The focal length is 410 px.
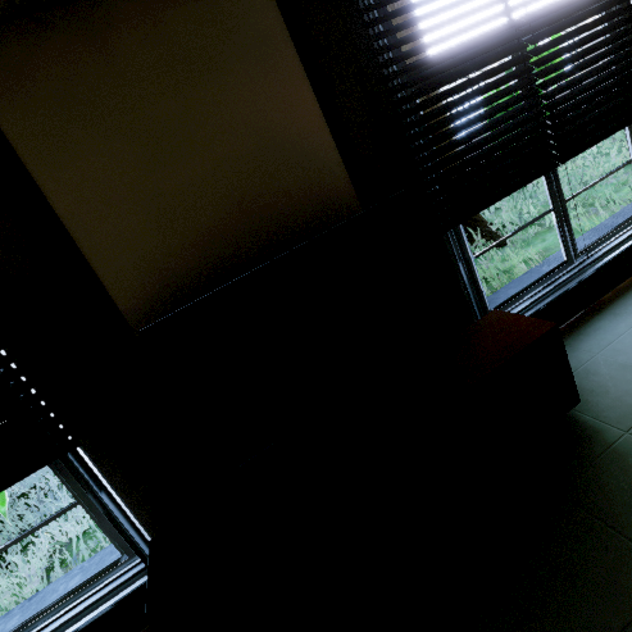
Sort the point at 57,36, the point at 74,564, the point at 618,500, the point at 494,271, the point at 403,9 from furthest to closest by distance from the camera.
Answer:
the point at 494,271
the point at 74,564
the point at 403,9
the point at 618,500
the point at 57,36

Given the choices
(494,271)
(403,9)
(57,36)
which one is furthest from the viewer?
(494,271)

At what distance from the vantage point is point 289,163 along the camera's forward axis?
2.03 meters

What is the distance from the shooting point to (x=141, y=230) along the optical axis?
187 cm

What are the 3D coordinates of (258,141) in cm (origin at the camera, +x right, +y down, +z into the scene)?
(-28, -86, 197)

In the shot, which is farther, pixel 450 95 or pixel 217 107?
pixel 450 95

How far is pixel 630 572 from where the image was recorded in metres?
1.57

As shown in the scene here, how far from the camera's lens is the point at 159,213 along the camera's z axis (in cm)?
188

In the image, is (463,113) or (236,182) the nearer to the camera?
(236,182)

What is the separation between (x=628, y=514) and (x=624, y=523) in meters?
0.05

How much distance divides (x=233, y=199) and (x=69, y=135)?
0.71 meters

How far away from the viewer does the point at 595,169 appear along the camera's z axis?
686 cm

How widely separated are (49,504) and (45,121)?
15.4ft

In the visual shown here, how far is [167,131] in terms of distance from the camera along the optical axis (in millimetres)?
1826

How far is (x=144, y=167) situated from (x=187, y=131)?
0.26 m

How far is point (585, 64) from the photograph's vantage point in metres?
2.61

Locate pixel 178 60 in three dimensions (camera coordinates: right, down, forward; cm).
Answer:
(-61, -114, 179)

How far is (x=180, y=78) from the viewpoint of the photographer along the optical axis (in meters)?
1.80

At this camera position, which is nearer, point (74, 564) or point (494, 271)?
point (74, 564)

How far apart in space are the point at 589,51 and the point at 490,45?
0.81 metres

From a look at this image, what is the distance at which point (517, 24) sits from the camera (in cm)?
236

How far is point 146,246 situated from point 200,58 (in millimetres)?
886

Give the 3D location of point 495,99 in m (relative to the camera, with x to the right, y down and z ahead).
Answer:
(1.09, -1.33, 2.41)
